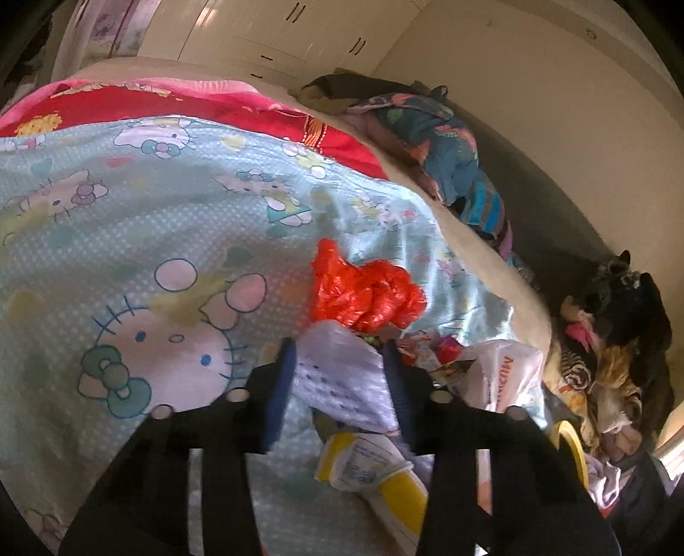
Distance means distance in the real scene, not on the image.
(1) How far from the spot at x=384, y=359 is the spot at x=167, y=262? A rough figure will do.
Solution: ~15 centimeters
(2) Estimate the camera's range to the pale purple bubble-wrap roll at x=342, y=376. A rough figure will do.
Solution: About 12 centimeters from the camera.
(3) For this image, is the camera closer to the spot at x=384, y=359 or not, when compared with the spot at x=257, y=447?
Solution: No.
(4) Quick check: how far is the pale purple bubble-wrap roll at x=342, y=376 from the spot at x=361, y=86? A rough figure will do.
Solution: Around 153 centimeters.
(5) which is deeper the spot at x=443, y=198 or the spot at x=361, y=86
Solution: The spot at x=361, y=86, by depth.
